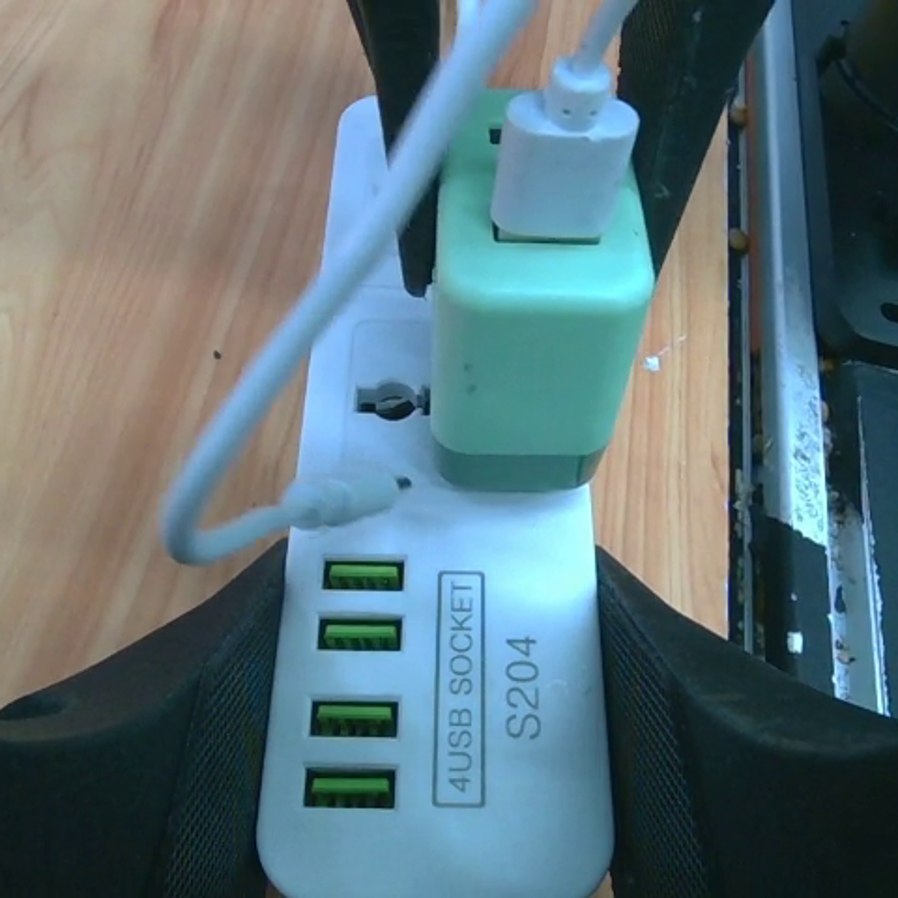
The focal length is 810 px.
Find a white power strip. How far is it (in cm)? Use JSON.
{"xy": [487, 775], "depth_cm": 11.1}
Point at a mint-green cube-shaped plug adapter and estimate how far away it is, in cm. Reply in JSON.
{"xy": [537, 304], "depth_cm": 9.2}
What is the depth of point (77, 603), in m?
0.15
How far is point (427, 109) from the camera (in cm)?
9.0
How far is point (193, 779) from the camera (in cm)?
8.3
